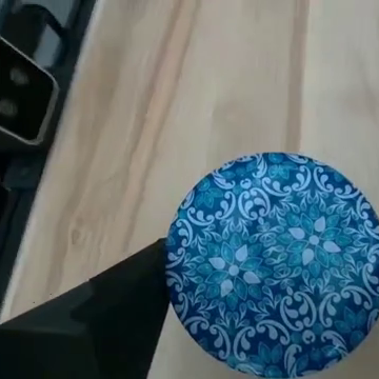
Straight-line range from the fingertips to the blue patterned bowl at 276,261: 1.7 centimeters.
